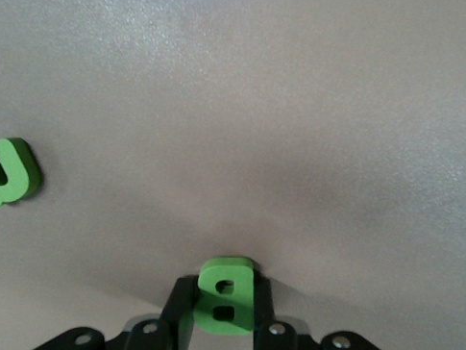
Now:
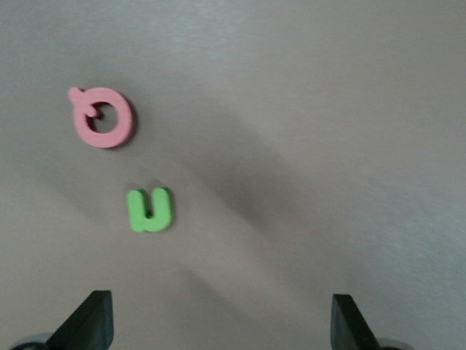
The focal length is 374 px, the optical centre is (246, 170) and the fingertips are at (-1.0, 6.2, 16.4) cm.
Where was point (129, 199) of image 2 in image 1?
out of view
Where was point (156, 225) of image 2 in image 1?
[14, 192]
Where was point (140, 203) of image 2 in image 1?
out of view
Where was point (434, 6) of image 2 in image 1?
out of view
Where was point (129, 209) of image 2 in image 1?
out of view
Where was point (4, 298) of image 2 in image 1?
out of view
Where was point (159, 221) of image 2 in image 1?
[15, 186]
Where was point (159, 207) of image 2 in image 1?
[9, 166]
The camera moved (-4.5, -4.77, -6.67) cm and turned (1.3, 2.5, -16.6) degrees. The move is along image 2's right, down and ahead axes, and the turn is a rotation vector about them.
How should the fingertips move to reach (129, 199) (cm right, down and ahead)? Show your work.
Match in image 1: out of view, so can't triangulate
Depth by eye ≈ 20.9 cm
Right of the camera = (x - centre x) * depth / focal length = (129 - 246) * 20.9 / 374 = -6.5 cm
Down from the camera = (y - centre y) * depth / focal length = (199 - 170) * 20.9 / 374 = 1.6 cm
From the fingertips = (right, down, depth) - fingertips = (-6.5, 1.6, 20.9) - (-1.0, 6.2, 16.4) = (-5.5, -4.6, 4.5) cm
Between the fingers? no
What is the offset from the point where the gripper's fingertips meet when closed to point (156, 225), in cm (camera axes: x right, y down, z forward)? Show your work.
Match in image 1: (14, 192)
Lens distortion: small
With the camera's turn undone = (14, 192) rotated by (-1.3, -2.5, 16.6) degrees = (-7, 130)
Disparity in x = -7 - 156 = -163 px
Pixels from centre = -7 - 246 = -253 px
Depth = (focal length * move right - pixels from centre * move ahead) / disparity = (374 * (-4.5) - (-253) * (-6.67)) / (-163) = (-1683 - 1687.51) / (-163) = -3370.51 / (-163) = 20.7 cm
Right of the camera = (x - centre x) * depth / focal length = (156 - 246) * 20.7 / 374 = -5.0 cm
Down from the camera = (y - centre y) * depth / focal length = (225 - 170) * 20.7 / 374 = 3.0 cm
From the fingertips = (right, down, depth) - fingertips = (-5.0, 3.0, 20.7) - (-1.0, 6.2, 16.4) = (-4.0, -3.2, 4.3) cm
Between the fingers? no
